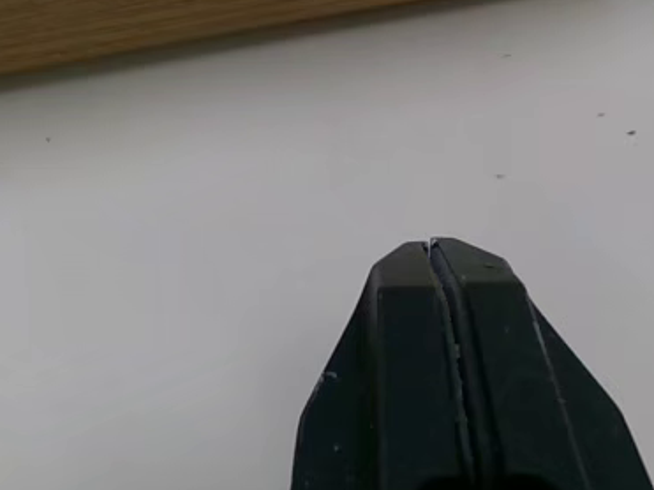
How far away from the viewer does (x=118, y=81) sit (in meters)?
0.137

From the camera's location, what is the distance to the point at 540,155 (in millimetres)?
137

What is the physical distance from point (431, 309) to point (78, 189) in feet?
0.253

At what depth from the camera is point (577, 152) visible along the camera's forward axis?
13.8 centimetres

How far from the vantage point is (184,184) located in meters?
0.127

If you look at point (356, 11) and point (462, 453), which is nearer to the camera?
point (462, 453)

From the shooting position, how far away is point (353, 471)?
0.062 m

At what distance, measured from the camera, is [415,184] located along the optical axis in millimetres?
130

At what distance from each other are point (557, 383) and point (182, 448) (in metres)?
0.058

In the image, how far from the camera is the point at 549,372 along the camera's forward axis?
0.217 feet

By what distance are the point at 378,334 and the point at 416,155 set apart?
69mm

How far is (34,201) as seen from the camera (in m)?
0.124

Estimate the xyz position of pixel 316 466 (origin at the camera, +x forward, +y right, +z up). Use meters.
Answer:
(0.063, -0.001, -0.019)

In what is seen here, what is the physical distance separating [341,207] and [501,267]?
0.049 metres

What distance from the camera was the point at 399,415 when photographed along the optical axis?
0.207 feet

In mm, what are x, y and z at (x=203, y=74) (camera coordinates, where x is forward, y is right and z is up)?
(140, -25, 34)

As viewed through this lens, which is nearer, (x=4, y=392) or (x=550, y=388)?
(x=550, y=388)

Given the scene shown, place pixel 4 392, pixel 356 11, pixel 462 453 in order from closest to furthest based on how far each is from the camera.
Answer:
pixel 462 453
pixel 4 392
pixel 356 11

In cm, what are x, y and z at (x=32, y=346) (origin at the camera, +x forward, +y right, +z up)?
(11.0, -4.5, -1.5)

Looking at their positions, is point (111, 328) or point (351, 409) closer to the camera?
point (351, 409)

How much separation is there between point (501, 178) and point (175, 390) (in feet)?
0.233

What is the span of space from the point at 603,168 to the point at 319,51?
2.49 inches

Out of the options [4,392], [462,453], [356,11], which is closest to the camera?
[462,453]
